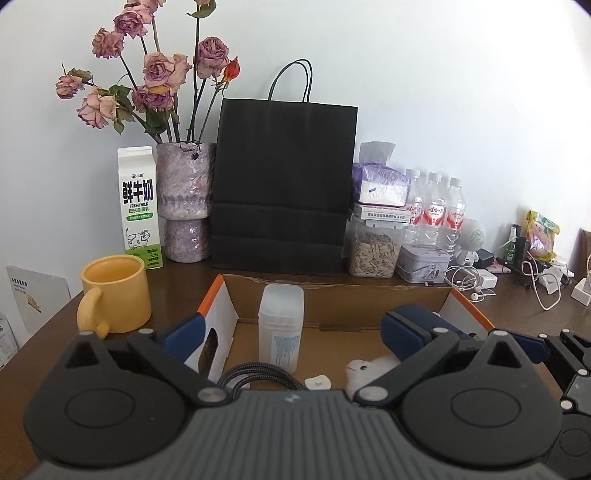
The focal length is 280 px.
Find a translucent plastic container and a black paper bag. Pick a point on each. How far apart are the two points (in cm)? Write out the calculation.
Translucent plastic container: at (282, 302), depth ≈ 27.0 cm
Black paper bag: at (284, 159), depth ≈ 48.4 cm
Offset in the image plane ≈ 21.4 cm
Depth offset = 48.4 - 27.0 = 21.4 cm
Straight-line distance = √(offset in the image plane² + depth offset²) = √(21.4² + 21.4²) = 30.3 cm
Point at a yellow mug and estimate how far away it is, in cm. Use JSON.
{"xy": [115, 304], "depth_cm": 28.6}
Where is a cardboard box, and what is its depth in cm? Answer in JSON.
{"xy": [341, 315], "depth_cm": 36.4}
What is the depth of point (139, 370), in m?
0.077
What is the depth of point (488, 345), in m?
0.072
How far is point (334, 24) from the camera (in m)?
0.478
